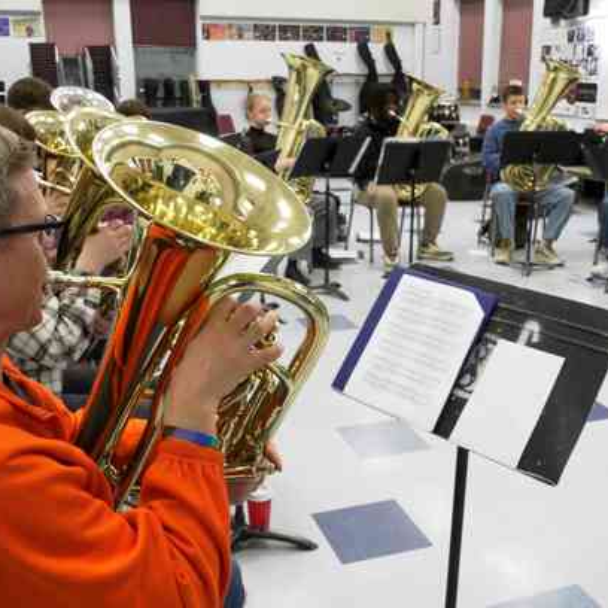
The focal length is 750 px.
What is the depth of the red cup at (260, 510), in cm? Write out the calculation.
Edge pixels: (261, 484), (260, 530)
True size ≈ 14.1 cm
Apparent size = √((261 − 260)² + (530 − 484)²) = 46 px
Distance from the camera = focal length × true size ÷ apparent size = 750 × 14.1 ÷ 46 = 229.9 cm
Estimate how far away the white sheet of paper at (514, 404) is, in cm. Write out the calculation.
Edge pixels: (529, 346), (480, 455)
True size ≈ 21.4 cm
Apparent size = √((529 − 480)² + (455 − 346)²) = 120 px
Distance from the camera = focal length × true size ÷ apparent size = 750 × 21.4 ÷ 120 = 133.7 cm
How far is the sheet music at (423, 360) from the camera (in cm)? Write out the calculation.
Edge pixels: (442, 280), (380, 412)
True size ≈ 27.4 cm
Apparent size = √((442 − 380)² + (412 − 280)²) = 146 px
Distance from the camera = focal length × true size ÷ apparent size = 750 × 27.4 ÷ 146 = 140.8 cm
